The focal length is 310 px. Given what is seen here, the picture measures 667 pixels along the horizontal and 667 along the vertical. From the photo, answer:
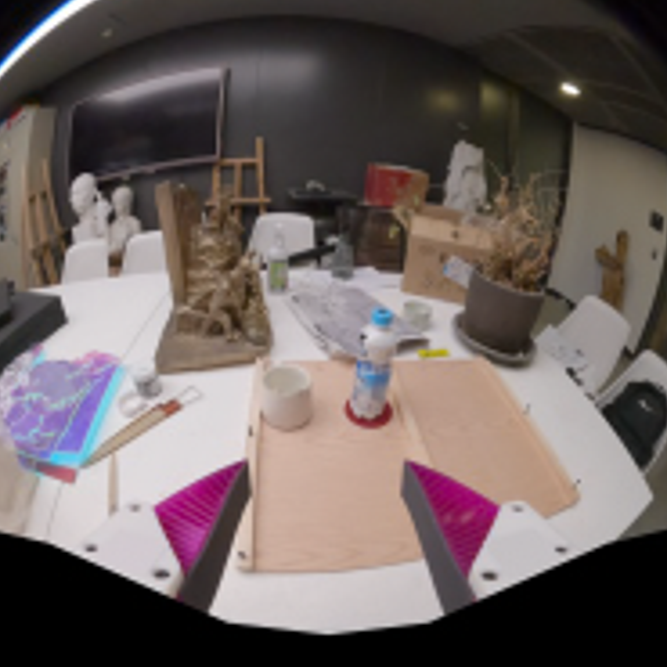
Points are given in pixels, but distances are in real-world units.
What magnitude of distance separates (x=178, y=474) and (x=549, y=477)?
0.652 meters

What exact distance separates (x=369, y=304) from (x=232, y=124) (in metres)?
2.084

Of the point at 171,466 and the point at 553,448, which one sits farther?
the point at 553,448

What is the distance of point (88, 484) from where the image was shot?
0.349 meters

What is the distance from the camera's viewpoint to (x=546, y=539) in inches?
2.58

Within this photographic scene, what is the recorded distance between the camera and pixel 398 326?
84.5cm

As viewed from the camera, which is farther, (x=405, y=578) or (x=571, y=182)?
(x=571, y=182)

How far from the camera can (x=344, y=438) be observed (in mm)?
522

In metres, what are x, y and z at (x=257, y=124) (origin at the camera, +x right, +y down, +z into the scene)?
(-0.588, -1.661, 2.028)

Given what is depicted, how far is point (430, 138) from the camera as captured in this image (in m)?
2.304

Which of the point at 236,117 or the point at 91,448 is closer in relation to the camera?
the point at 91,448

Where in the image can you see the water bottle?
(373, 376)

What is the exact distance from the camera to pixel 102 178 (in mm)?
1820

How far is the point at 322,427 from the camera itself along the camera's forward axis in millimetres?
539

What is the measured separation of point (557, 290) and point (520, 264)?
3790 millimetres

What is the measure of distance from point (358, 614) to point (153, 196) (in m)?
2.802

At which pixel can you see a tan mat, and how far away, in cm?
(376, 470), 46.5 cm

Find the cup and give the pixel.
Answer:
[286, 394]

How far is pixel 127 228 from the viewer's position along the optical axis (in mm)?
1929

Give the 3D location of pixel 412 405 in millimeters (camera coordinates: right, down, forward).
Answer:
(159, 143, 604)

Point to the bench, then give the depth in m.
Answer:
[539, 452], 0.489 m
